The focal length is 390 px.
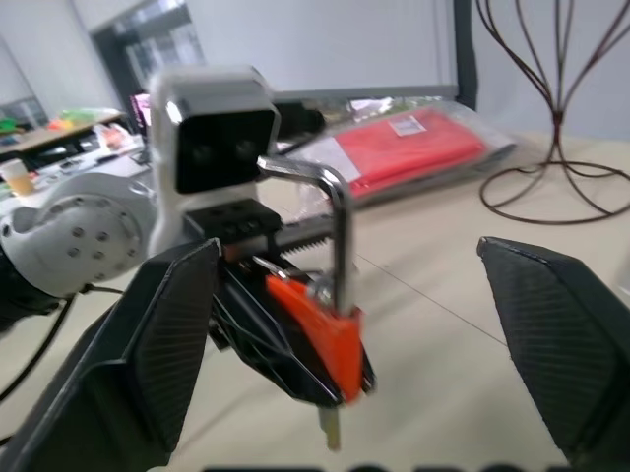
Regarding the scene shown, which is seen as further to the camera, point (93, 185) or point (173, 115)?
point (93, 185)

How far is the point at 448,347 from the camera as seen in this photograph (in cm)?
29.2

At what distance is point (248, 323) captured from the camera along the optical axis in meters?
0.138

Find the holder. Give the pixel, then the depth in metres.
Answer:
(320,339), 0.115 metres

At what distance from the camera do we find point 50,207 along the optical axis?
0.212 metres

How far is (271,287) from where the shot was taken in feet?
0.477

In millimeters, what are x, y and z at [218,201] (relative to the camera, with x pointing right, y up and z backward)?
(-42, 16, -179)

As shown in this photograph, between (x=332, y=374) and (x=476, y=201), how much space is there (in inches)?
16.25

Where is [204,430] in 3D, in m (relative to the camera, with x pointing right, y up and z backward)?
(-0.077, -0.142, -0.282)

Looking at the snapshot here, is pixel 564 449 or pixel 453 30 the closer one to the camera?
pixel 564 449

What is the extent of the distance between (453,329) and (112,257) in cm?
25.0

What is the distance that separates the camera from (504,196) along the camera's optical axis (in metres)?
0.458

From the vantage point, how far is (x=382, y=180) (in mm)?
470

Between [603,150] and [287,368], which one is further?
[603,150]

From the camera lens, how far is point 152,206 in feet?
0.751

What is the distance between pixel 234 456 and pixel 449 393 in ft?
0.491

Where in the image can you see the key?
[340, 236]

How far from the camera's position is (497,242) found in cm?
9.5

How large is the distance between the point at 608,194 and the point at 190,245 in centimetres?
46.4
